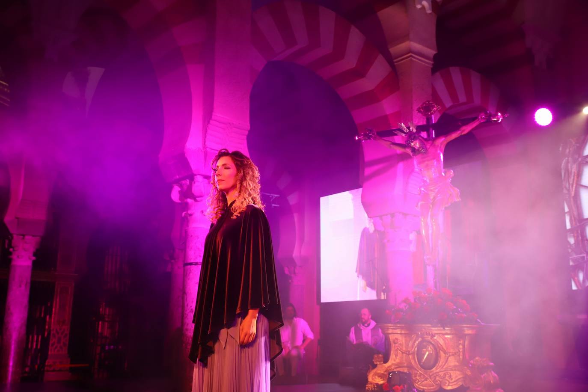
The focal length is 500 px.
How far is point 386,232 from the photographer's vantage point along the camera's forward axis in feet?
22.1

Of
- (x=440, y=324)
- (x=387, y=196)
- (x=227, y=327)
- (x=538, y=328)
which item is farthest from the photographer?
(x=538, y=328)

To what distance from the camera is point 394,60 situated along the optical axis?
7.04 m

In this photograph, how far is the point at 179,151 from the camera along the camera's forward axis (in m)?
4.63

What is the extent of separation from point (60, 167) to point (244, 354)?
683cm

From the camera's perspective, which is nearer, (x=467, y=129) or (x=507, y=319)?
(x=467, y=129)

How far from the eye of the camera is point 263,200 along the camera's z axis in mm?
10180

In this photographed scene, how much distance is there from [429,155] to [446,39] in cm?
416

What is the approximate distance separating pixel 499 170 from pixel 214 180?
7.44 m

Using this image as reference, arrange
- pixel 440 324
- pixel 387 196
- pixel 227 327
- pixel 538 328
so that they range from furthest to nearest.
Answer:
pixel 538 328
pixel 387 196
pixel 440 324
pixel 227 327

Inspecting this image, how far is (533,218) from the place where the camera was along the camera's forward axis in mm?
8305

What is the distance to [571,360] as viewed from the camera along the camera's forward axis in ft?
24.9

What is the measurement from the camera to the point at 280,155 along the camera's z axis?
10867 millimetres

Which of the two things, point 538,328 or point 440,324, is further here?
point 538,328

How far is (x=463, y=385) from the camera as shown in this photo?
185 inches

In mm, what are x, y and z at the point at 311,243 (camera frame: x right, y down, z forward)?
(363, 991, 10531)

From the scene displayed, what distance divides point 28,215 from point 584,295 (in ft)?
27.4

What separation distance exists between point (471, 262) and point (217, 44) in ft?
20.3

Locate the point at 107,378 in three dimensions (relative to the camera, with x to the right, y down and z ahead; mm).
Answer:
(-3344, 3267, 9016)

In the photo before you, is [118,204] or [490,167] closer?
[490,167]

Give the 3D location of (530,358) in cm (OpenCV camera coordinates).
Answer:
(374, 258, 797)

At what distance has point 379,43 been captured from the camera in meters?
7.26

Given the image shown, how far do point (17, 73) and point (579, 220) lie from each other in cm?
819
